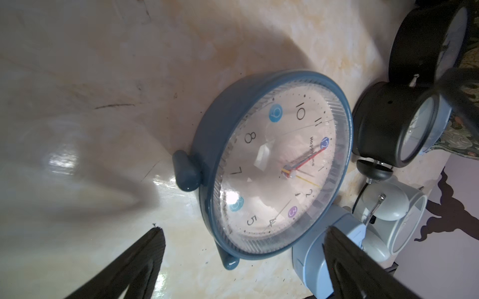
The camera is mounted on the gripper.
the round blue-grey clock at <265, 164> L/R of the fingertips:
right
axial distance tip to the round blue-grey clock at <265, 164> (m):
0.03
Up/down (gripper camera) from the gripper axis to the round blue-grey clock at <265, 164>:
up
